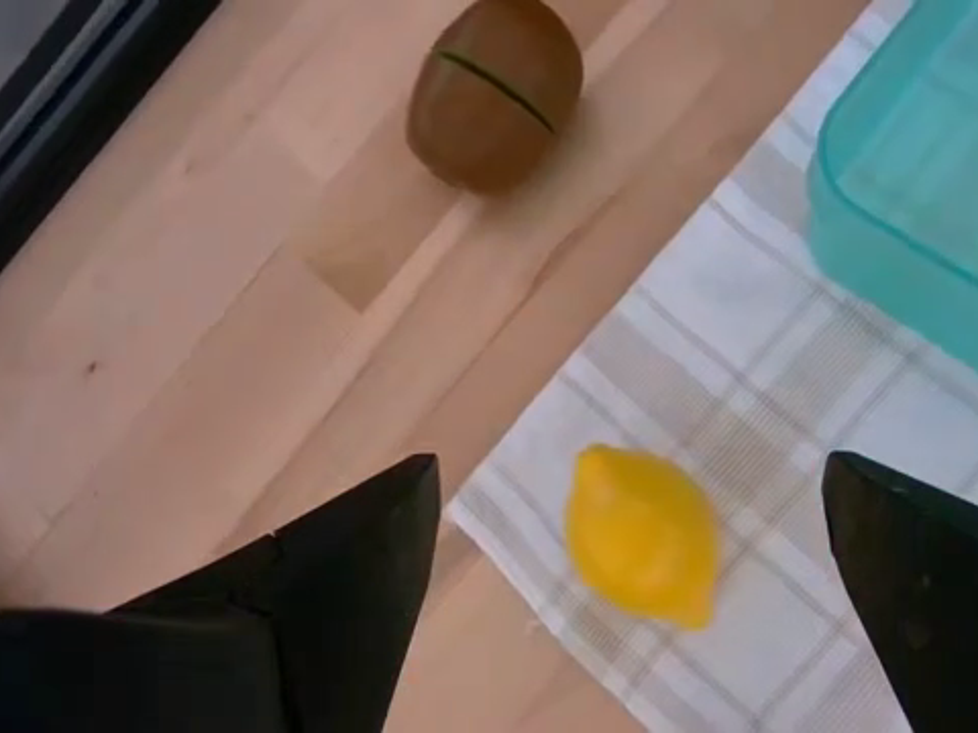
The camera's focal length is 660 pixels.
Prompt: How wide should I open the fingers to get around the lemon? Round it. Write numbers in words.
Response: Five centimetres

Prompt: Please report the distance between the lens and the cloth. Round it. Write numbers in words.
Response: Twenty-one centimetres

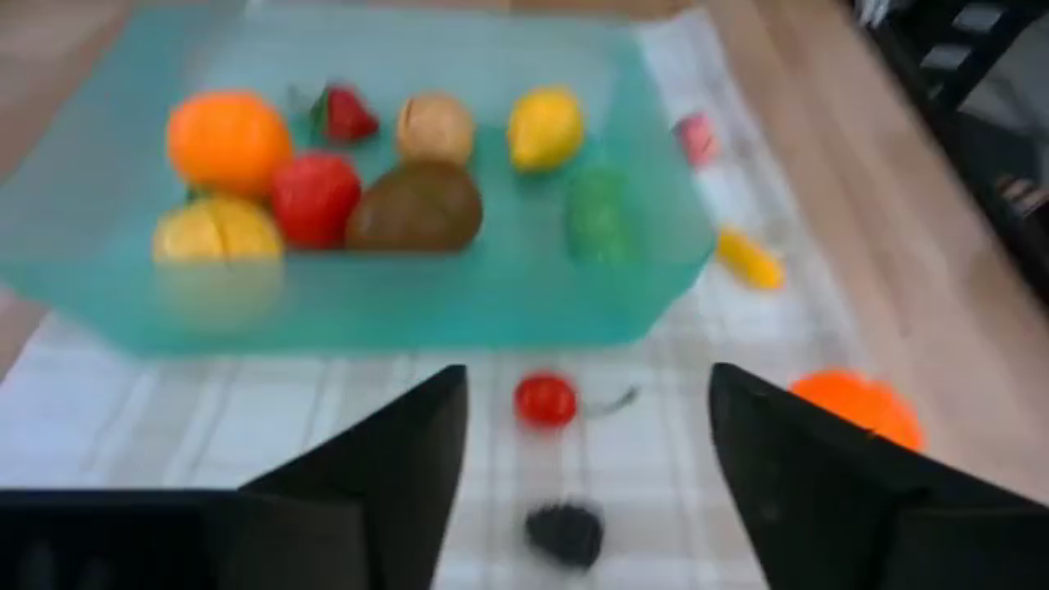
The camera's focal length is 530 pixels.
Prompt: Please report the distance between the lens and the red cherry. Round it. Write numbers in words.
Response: Twenty-one centimetres

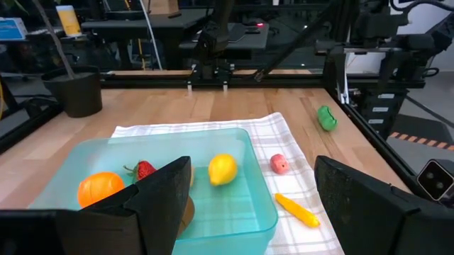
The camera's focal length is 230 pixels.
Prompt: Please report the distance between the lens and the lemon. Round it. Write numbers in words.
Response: Thirty-three centimetres

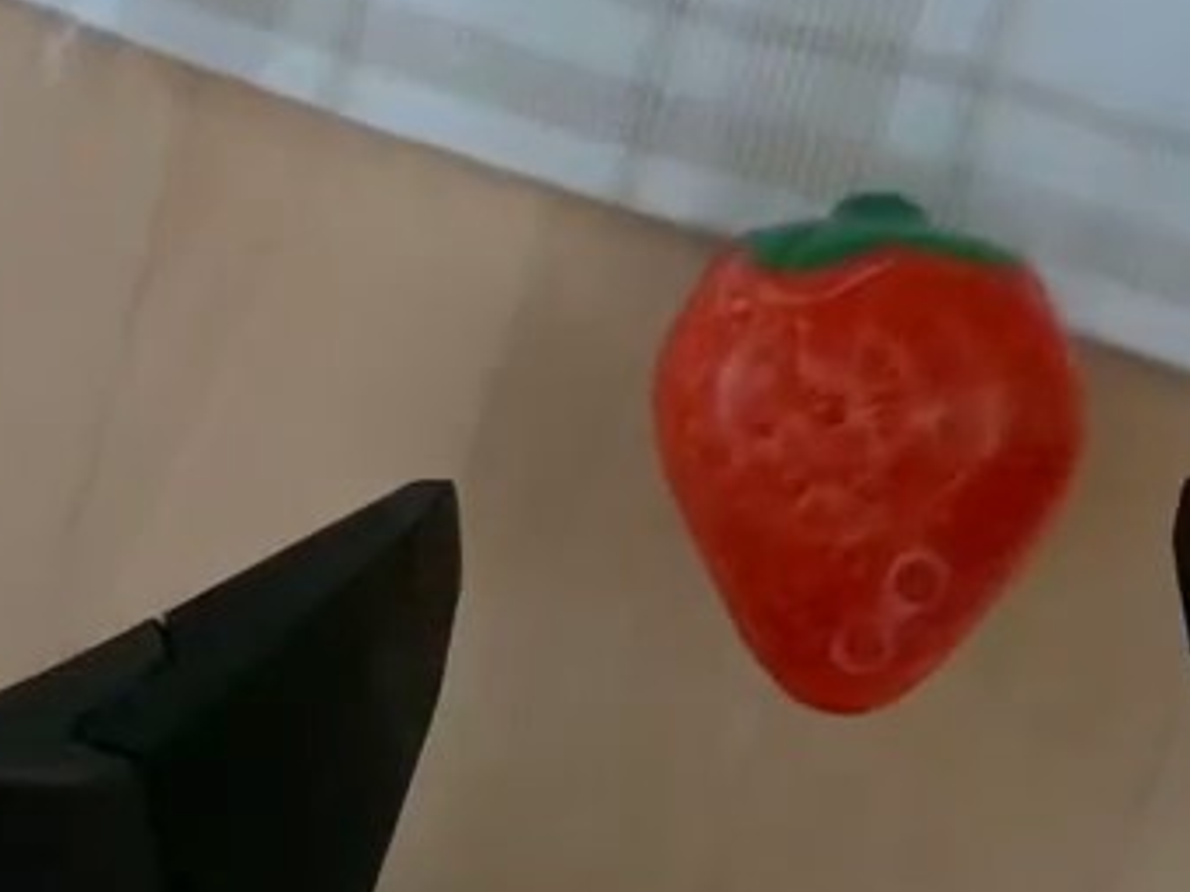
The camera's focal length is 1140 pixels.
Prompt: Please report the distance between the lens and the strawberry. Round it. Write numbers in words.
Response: Ten centimetres

